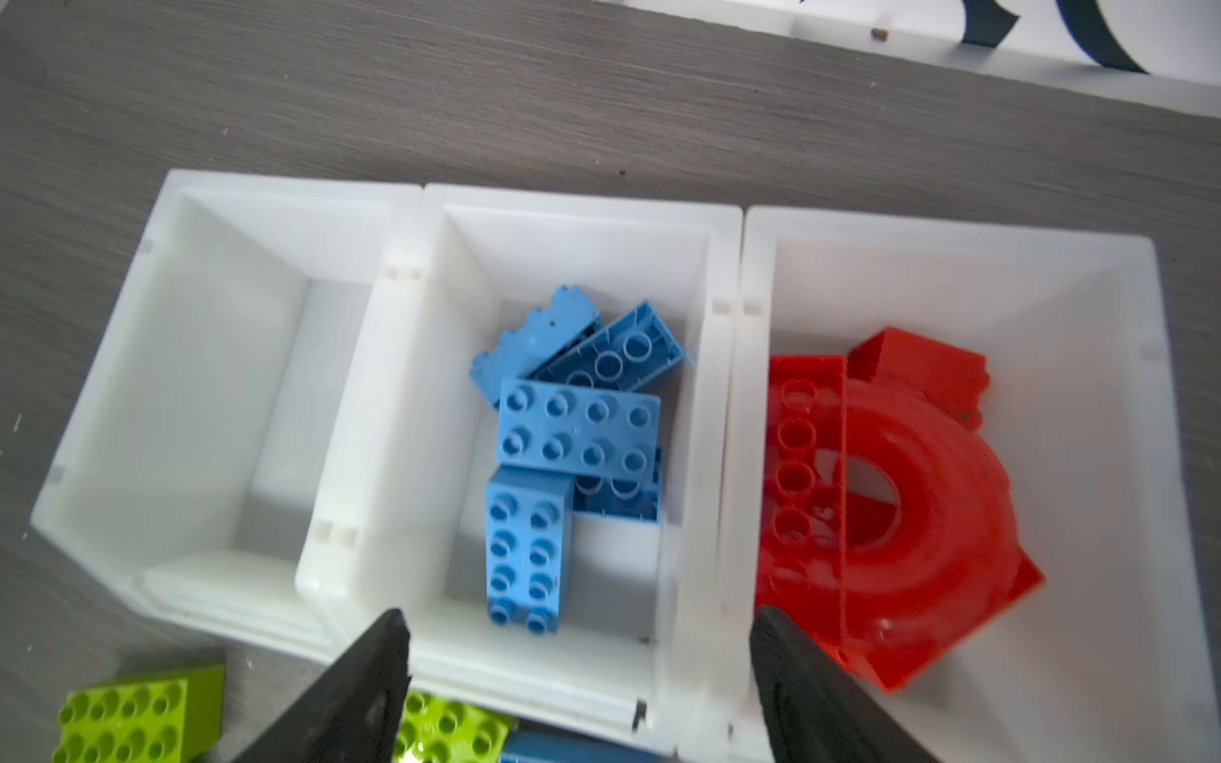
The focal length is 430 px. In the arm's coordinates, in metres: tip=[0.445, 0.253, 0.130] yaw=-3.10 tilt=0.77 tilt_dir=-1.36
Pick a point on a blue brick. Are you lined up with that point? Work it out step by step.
Blue brick: pixel (579, 430)
Going straight down, the gripper lands at: (617, 571)
Offset right in the picture ≈ -0.010 m
Offset up in the picture ≈ 0.052 m
Picture right, in the arm's axes = (cos(yaw), sin(yaw)) = (cos(-3.10), sin(-3.10)) = (-0.999, -0.042)
Picture up, in the arm's axes = (-sin(yaw), cos(yaw)) = (0.042, -0.999)
Move = offset right × picture right + offset up × picture up = -0.010 × (-0.999, -0.042) + 0.052 × (0.042, -0.999) = (0.012, -0.052) m
New position = tip + move = (0.445, 0.253) + (0.012, -0.052) = (0.457, 0.201) m
Distance to move = √(0.012² + (-0.052)²) = 0.053 m
Lined up (within 0.02 m)? 0.053 ≥ 0.02, so no
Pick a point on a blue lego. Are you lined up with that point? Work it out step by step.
Blue lego: pixel (557, 327)
Going straight down, the gripper lands at: (617, 571)
Offset right in the picture ≈ -0.021 m
Offset up in the picture ≈ 0.098 m
Picture right, in the arm's axes = (cos(yaw), sin(yaw)) = (cos(-3.10), sin(-3.10)) = (-0.999, -0.042)
Picture up, in the arm's axes = (-sin(yaw), cos(yaw)) = (0.042, -0.999)
Move = offset right × picture right + offset up × picture up = -0.021 × (-0.999, -0.042) + 0.098 × (0.042, -0.999) = (0.025, -0.097) m
New position = tip + move = (0.445, 0.253) + (0.025, -0.097) = (0.470, 0.156) m
Distance to move = √(0.025² + (-0.097)²) = 0.100 m
Lined up (within 0.02 m)? 0.100 ≥ 0.02, so no
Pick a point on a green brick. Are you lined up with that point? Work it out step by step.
Green brick: pixel (142, 719)
Going straight down, the gripper lands at: (617, 571)
Offset right in the picture ≈ -0.216 m
Offset up in the picture ≈ -0.060 m
Picture right, in the arm's axes = (cos(yaw), sin(yaw)) = (cos(-3.10), sin(-3.10)) = (-0.999, -0.042)
Picture up, in the arm's axes = (-sin(yaw), cos(yaw)) = (0.042, -0.999)
Move = offset right × picture right + offset up × picture up = -0.216 × (-0.999, -0.042) + (-0.060) × (0.042, -0.999) = (0.213, 0.069) m
New position = tip + move = (0.445, 0.253) + (0.213, 0.069) = (0.658, 0.322) m
Distance to move = √(0.213² + 0.069²) = 0.224 m
Lined up (within 0.02 m)? 0.224 ≥ 0.02, so no
